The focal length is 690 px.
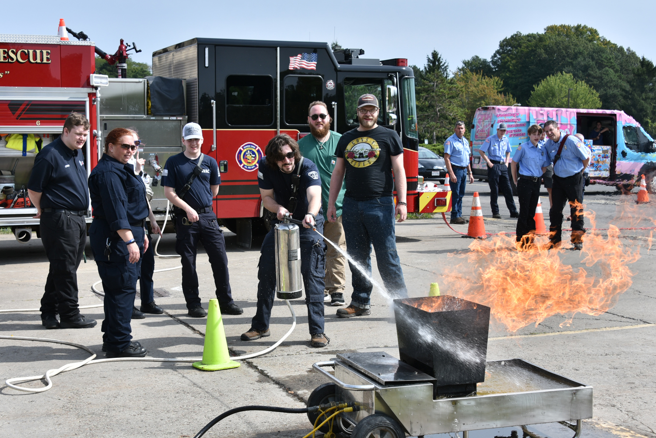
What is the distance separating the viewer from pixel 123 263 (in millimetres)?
5449

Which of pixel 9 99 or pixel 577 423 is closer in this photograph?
pixel 577 423

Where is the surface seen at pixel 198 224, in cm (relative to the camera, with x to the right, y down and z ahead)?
(-131, 6, 697)

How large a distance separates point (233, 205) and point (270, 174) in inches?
201

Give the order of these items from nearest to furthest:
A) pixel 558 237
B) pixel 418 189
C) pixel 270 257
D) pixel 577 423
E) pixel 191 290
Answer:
pixel 577 423
pixel 270 257
pixel 191 290
pixel 558 237
pixel 418 189

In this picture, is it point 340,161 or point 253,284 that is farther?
point 253,284

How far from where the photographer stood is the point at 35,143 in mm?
10022

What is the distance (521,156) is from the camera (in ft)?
38.2

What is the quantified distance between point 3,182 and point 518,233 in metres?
7.96

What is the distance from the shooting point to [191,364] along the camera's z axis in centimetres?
546

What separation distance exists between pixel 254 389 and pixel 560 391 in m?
2.10

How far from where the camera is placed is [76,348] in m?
5.93

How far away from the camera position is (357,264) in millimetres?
6497

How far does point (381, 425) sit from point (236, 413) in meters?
1.14

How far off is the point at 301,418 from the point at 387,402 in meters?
0.98

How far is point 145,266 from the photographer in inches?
282

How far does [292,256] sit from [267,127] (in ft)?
19.3

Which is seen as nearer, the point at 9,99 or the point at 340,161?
the point at 340,161

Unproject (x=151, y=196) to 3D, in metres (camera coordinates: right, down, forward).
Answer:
(-2.41, -0.31, 9.40)

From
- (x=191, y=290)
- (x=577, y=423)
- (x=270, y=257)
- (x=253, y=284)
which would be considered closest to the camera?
(x=577, y=423)

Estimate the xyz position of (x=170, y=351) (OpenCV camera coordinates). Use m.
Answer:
(-1.34, 1.13, 5.84)

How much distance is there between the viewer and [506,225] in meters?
15.1

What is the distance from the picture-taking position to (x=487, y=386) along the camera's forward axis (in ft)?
13.3
